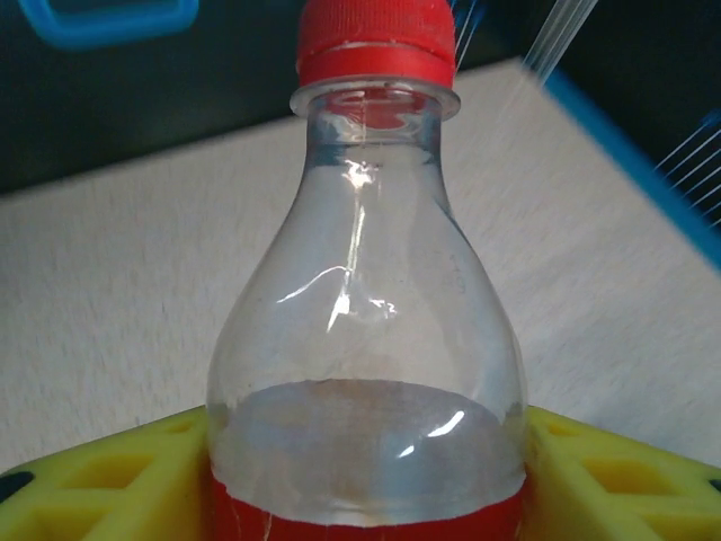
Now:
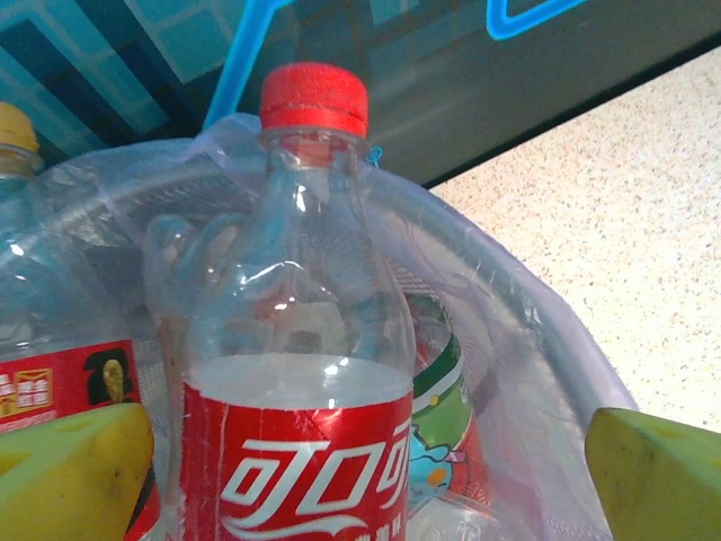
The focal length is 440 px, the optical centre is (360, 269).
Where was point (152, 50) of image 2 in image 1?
out of view
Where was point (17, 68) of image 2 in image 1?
out of view
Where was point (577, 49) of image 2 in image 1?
[177, 73]
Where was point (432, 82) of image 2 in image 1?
out of view
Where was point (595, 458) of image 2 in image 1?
on the gripper
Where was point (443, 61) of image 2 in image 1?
out of view
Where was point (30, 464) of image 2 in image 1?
on the gripper
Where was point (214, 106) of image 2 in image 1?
out of view
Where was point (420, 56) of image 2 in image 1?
out of view
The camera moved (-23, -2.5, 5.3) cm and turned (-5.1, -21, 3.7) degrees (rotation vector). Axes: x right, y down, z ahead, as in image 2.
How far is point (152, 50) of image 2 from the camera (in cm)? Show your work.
In image 1: out of view, so can't triangulate
Depth by eye ~ 24.5 cm
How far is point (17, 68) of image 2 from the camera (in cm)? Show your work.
In image 1: out of view, so can't triangulate
Depth by eye ~ 22.5 cm
